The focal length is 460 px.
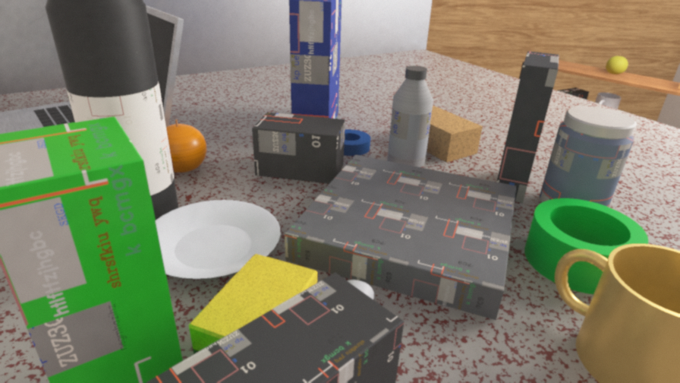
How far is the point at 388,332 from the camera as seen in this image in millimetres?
265

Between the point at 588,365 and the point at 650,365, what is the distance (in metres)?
0.051

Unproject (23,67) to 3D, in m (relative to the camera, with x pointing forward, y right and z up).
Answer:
(0.913, -0.633, 0.249)

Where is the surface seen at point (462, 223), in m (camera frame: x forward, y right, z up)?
(0.488, 0.131, -0.034)

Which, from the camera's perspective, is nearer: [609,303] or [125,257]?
[125,257]

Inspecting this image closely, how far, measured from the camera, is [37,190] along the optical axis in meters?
0.208

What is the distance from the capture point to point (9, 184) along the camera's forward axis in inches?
7.96

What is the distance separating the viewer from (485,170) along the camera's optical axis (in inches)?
26.92

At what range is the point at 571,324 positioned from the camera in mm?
412

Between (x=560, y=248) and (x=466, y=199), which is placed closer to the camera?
(x=560, y=248)

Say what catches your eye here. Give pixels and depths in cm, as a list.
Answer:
- bottle [410, 119]: 64.2 cm
- box [410, 233]: 46.7 cm

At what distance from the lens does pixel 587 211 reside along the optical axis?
0.505m

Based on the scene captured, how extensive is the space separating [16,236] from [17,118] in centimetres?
70.4

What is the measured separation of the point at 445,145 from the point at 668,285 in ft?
1.204

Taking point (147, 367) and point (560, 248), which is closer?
point (147, 367)

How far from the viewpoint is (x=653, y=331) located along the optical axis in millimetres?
314

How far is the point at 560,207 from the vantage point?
1.647 feet

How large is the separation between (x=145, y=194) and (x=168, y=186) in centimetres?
30.9
